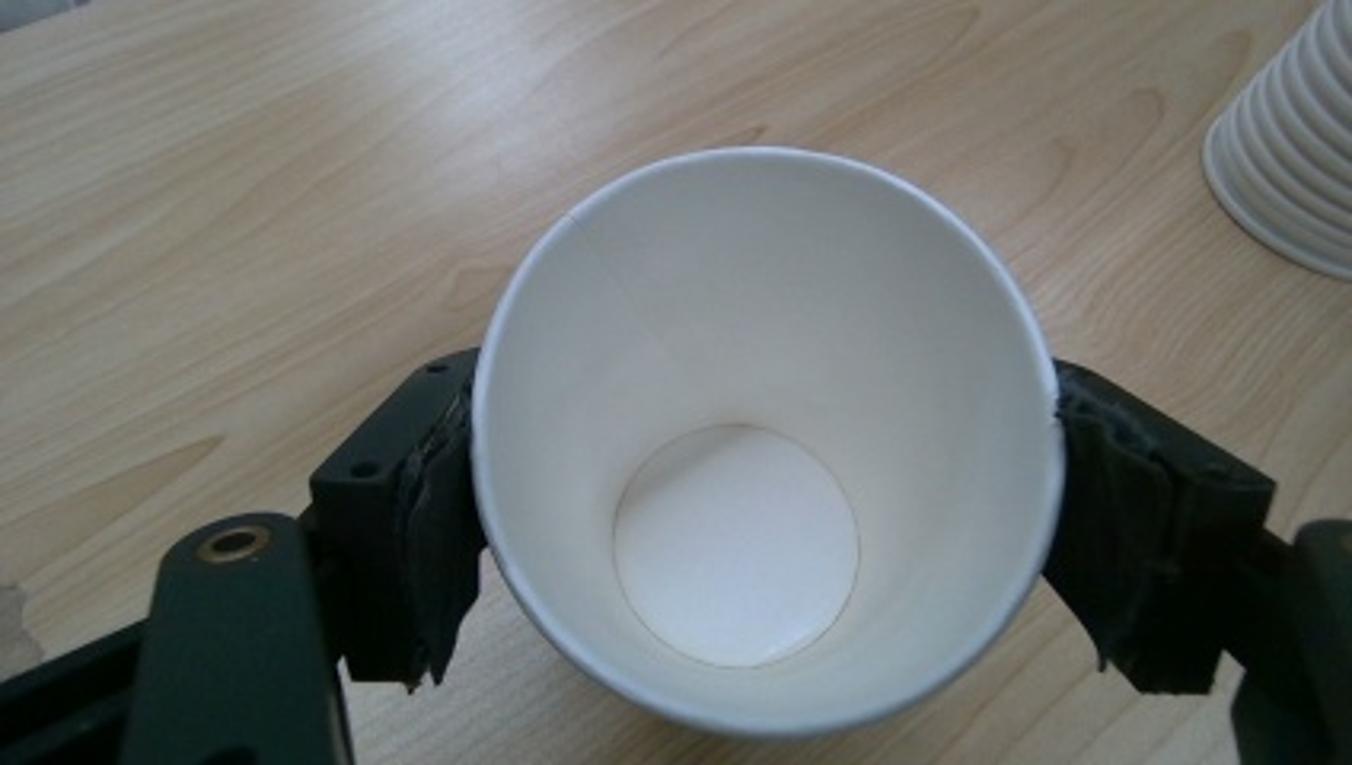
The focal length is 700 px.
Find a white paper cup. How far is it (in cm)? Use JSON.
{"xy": [766, 431], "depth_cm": 15.3}
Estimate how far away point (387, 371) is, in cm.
17.8
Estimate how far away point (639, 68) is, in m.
0.230
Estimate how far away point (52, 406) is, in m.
0.173
